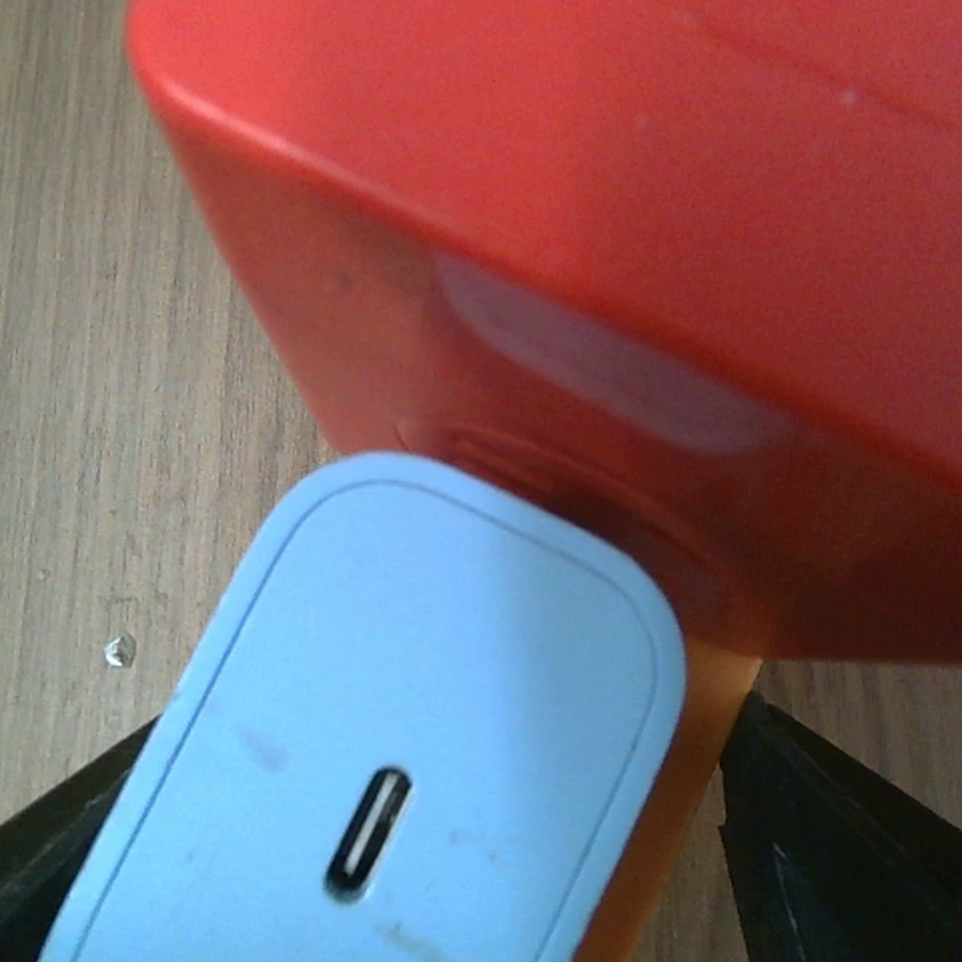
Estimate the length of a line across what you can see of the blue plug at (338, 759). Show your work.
True span ≈ 3.4 cm
Edges: (180, 681), (603, 892)
Span in pixels = √((603 − 180)² + (892 − 681)²) = 473 px
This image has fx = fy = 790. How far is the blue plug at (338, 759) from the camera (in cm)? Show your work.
Distance from the camera = focal length × true span / span in pixels = 790 × 3.4 / 473 = 5.7 cm
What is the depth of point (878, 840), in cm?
6.0
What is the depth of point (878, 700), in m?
0.117
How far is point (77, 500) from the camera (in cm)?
12.4
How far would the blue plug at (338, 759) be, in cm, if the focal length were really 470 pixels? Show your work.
Distance from the camera = focal length × true span / span in pixels = 470 × 3.4 / 473 = 3.4 cm
